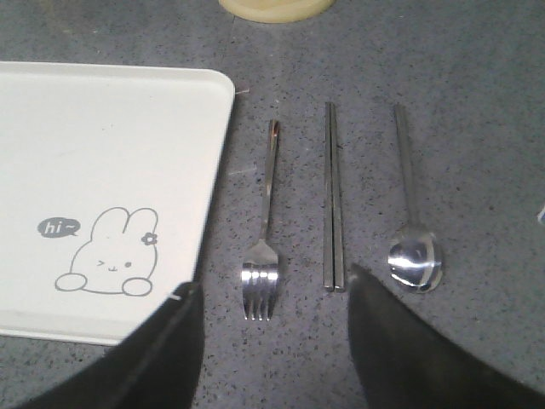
To line up with the spoon at x=415, y=257, the gripper must shift right.
From the hand's current position, the utensil at x=334, y=257 is to the right.
The gripper's remaining advance to be level with the spoon at x=415, y=257 is 6.4 in.
